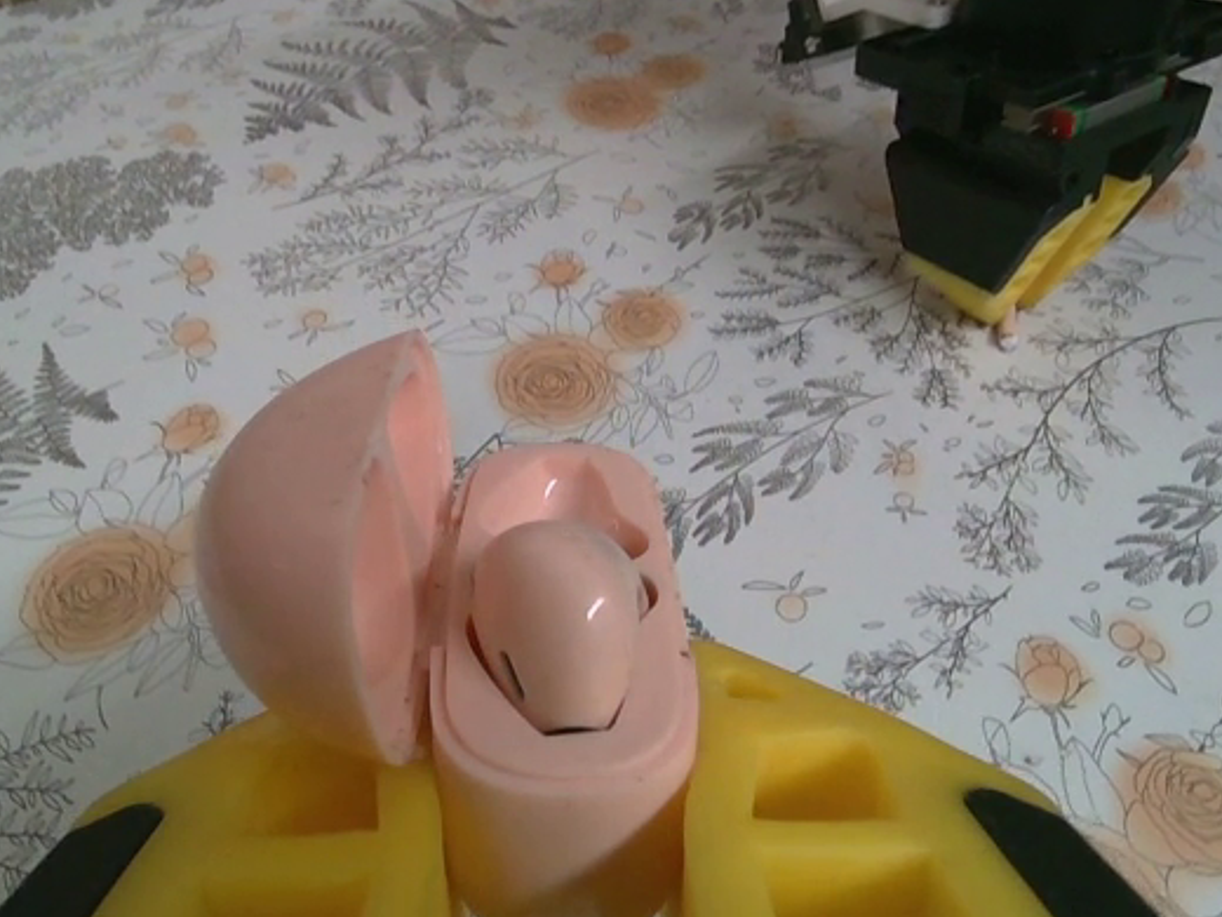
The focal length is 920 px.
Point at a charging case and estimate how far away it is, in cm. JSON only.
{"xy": [565, 802], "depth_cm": 6.1}
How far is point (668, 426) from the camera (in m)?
0.290
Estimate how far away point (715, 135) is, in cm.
40.3
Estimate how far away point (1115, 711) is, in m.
0.226
